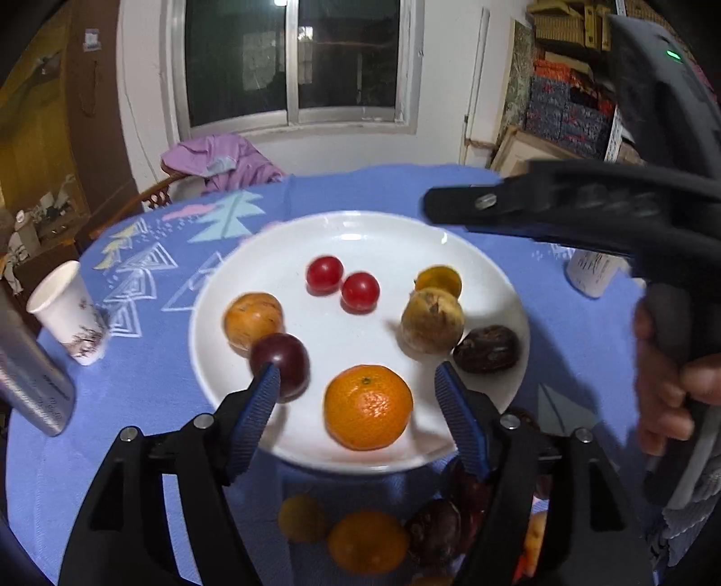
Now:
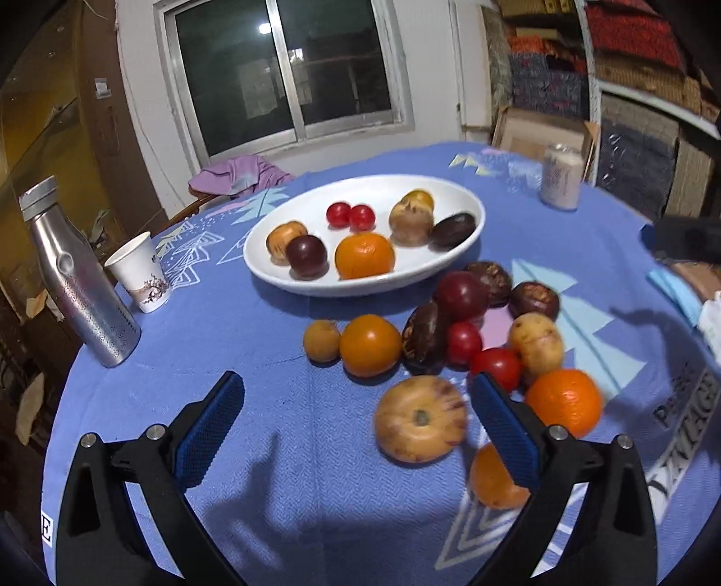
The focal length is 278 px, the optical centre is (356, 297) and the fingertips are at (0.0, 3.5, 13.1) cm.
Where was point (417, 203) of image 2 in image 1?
[447, 305]
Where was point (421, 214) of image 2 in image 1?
[451, 327]
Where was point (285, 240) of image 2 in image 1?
[251, 330]
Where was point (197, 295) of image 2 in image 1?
[135, 361]
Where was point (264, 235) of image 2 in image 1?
[221, 304]
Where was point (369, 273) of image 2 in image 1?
[372, 446]
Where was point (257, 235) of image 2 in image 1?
[212, 297]
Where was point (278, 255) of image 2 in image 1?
[238, 344]
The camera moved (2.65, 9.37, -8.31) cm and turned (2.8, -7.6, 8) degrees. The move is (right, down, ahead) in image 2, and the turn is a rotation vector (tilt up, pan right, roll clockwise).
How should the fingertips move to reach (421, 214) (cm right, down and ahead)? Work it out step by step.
In image 1: (451, 327)
Lens distortion: small
Without the rotation = (451, 327) rotated by (-2.8, 7.6, -8) degrees = (500, 326)
Disparity in y = 326 - 214 = 112 px
Pixels from centre = 326 - 297 = 29 px
Depth = (focal length * move down - pixels from centre * move ahead) / disparity = (278 * 9.37 - 29 * (-8.31)) / 112 = (2604.86 - (-240.99)) / 112 = 2845.85 / 112 = 25.4 cm
Right of the camera: about 6.3 cm
Down from the camera: about -7.9 cm
Offset = (right, down, depth) - fingertips = (6.3, -7.9, 25.4) - (0.0, 3.5, 13.1) = (6.3, -11.4, 12.3) cm
Between the fingers? no
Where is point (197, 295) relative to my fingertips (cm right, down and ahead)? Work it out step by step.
In image 1: (135, 361)
Lens distortion: too large to triangulate
Depth by eye: about 28.6 cm
Right of the camera: about -18.5 cm
Down from the camera: about -0.1 cm
Offset = (right, down, depth) - fingertips = (-18.5, -0.1, 28.6) - (0.0, 3.5, 13.1) = (-18.5, -3.6, 15.5) cm
Between the fingers? no
